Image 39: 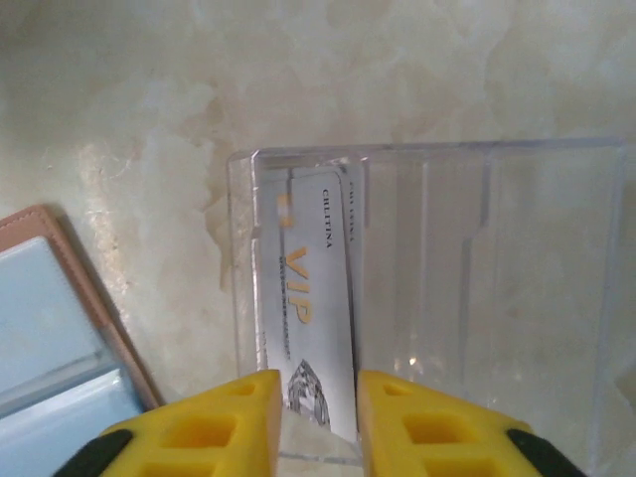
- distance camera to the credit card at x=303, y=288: 5.2 inches
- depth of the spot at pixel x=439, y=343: 6.9 inches
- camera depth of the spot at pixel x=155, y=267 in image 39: 6.7 inches
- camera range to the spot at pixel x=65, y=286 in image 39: 6.4 inches
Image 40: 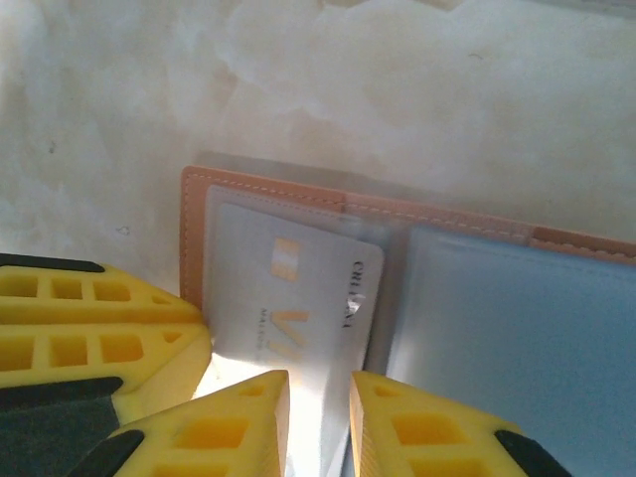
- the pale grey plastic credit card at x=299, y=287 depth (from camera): 4.2 inches
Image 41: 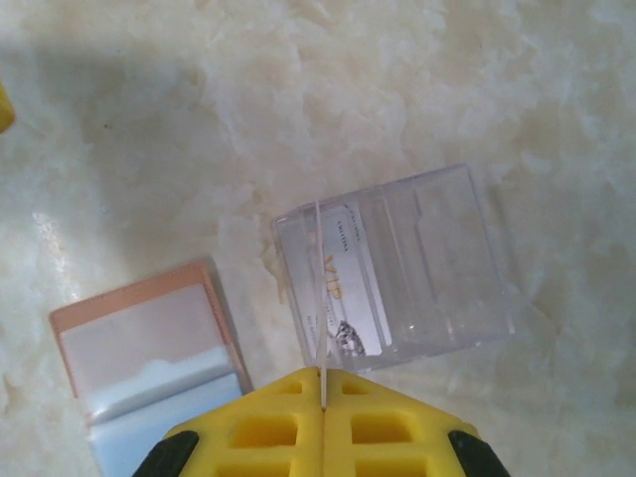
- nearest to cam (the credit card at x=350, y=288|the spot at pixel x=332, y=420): the spot at pixel x=332, y=420
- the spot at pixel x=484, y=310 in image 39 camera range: 6.8 inches
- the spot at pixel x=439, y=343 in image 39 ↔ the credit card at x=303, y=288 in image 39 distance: 3.1 inches
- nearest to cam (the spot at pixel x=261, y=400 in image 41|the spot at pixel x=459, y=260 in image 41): the spot at pixel x=261, y=400 in image 41
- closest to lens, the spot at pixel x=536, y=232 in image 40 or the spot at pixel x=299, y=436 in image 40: the spot at pixel x=536, y=232 in image 40
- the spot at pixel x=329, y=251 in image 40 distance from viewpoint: 4.0 inches
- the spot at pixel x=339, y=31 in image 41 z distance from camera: 11.3 inches
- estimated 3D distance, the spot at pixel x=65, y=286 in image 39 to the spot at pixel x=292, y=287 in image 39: 3.9 inches
